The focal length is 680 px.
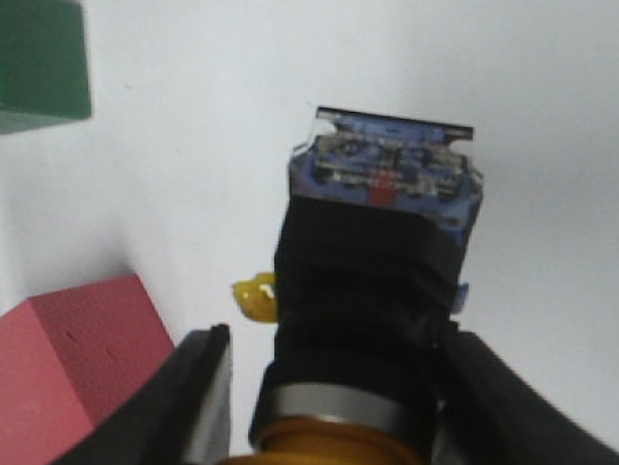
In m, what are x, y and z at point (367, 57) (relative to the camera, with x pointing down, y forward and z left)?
(-0.060, 0.234, -0.020)

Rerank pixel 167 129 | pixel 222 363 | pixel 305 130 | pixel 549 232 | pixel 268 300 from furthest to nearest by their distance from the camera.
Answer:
pixel 167 129 > pixel 305 130 > pixel 549 232 > pixel 268 300 > pixel 222 363

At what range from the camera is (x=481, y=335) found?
228mm

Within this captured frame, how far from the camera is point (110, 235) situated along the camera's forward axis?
0.920ft

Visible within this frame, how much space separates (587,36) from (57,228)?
216 millimetres

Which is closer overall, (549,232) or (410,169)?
(410,169)

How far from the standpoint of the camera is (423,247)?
0.107 m

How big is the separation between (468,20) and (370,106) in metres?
0.043

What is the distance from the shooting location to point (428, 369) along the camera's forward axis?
0.104 metres

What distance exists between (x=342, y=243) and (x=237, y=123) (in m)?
0.156

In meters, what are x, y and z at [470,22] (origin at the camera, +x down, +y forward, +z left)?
(-0.068, 0.220, -0.053)

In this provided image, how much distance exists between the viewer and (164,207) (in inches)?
10.61

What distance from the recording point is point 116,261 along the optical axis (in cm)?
28.0

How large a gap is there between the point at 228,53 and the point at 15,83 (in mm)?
76

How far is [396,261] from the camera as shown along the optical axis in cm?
10.6

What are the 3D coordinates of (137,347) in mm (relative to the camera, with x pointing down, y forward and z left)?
(43, 258, 64)

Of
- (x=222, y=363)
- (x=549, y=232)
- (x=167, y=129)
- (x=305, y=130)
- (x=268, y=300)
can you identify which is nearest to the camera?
(x=222, y=363)

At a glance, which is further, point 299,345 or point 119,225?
point 119,225

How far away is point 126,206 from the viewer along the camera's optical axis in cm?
27.6

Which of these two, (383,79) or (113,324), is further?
(113,324)

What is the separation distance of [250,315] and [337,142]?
3.7cm

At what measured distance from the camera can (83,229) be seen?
285 mm

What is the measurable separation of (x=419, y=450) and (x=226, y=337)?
3.7 cm
